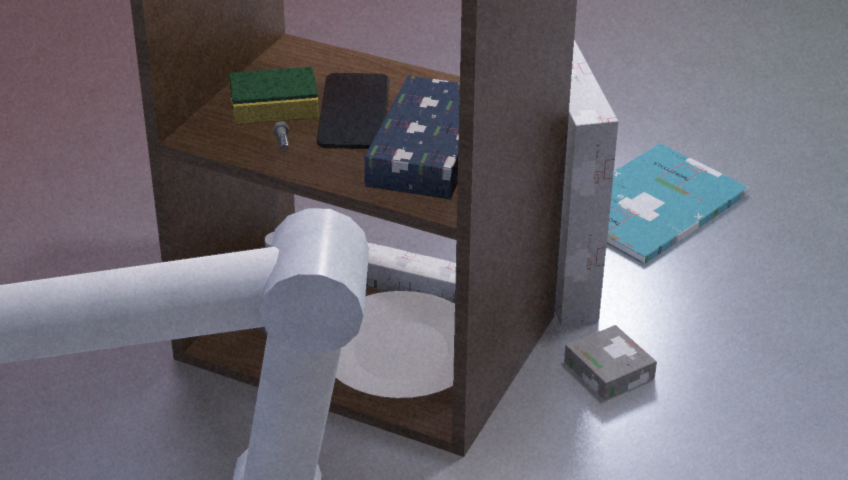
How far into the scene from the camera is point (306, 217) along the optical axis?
51.26 inches

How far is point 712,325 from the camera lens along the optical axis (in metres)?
1.937

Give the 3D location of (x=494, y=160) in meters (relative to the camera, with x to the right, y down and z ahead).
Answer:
(0.072, -0.081, 1.567)

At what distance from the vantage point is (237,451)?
175.1cm

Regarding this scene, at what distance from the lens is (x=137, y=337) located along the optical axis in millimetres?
1281

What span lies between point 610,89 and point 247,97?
0.858m

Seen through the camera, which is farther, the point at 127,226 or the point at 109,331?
the point at 127,226

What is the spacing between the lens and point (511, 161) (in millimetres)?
1620

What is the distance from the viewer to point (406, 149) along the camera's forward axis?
161.0cm

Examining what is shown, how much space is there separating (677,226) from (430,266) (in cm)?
37.1

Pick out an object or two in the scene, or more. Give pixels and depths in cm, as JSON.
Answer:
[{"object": "box", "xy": [418, 141], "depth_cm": 162.2}, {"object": "sponge", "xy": [274, 95], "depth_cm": 170.7}]

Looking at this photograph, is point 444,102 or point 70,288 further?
point 444,102

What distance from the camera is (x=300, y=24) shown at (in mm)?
2569

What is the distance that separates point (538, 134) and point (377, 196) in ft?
0.665

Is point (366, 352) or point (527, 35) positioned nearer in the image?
point (527, 35)

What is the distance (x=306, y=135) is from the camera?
5.585ft

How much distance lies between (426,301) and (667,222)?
38.4 centimetres

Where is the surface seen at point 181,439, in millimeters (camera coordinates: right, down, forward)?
(-280, 230, 1766)
